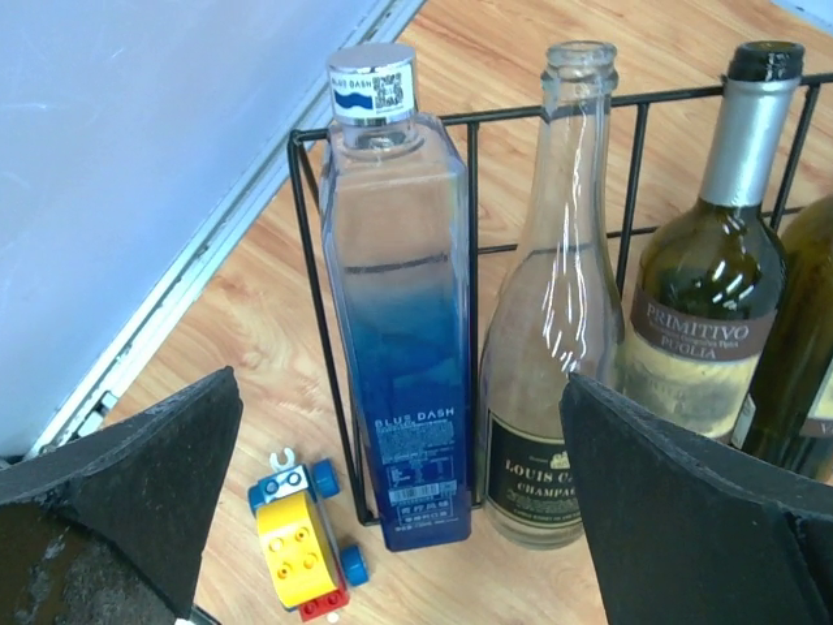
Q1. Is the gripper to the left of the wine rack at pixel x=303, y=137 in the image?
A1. No.

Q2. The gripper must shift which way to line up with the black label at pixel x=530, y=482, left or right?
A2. Right.

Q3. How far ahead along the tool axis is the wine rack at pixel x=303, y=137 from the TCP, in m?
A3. Approximately 0.142 metres.

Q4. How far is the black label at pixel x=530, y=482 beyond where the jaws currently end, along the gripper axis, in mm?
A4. About 51 millimetres.

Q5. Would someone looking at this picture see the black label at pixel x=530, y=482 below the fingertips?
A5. Yes.

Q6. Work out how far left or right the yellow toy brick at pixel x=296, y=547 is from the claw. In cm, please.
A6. It comes to 6.3 centimetres left.

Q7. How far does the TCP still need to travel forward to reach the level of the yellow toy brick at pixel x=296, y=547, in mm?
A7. Roughly 23 millimetres ahead of the tips.

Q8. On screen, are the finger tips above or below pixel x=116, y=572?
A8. The finger tips appear above pixel x=116, y=572 in the camera image.

